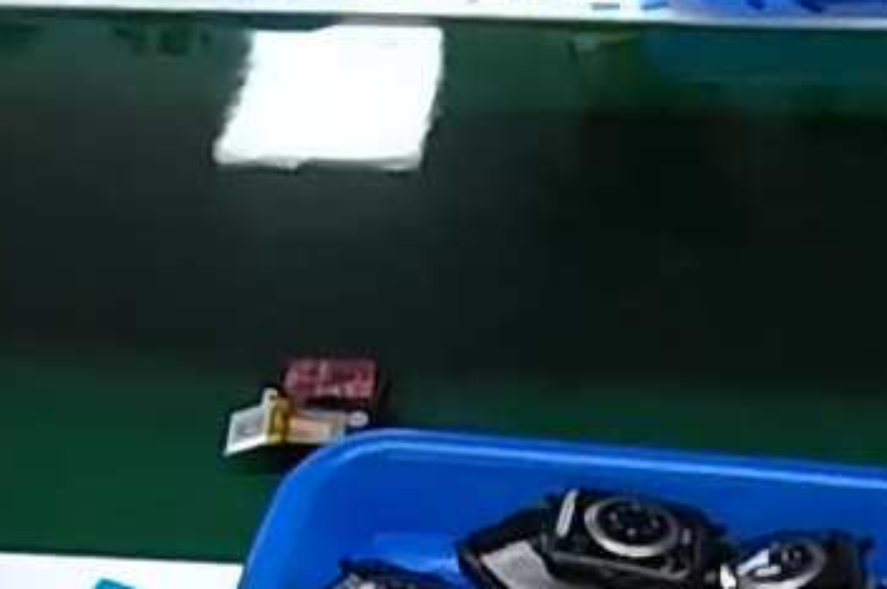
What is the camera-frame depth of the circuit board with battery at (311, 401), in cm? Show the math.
Edge pixels: (229, 416), (379, 398)
Real size parallel to the image plane ≈ 5.0 cm
Apparent size = √((379 − 229)² + (416 − 398)²) = 151 px
Focal length ≈ 1450 px
Depth = focal length × real size ÷ apparent size = 1450 × 5.0 ÷ 151 = 48.0 cm
